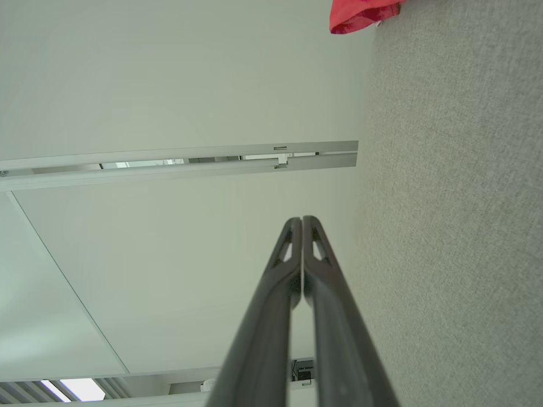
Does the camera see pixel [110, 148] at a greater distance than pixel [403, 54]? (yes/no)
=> Yes
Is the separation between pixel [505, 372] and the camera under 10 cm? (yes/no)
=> No
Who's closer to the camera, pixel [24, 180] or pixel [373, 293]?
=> Pixel [373, 293]
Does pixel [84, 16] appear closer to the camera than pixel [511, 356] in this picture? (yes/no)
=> No
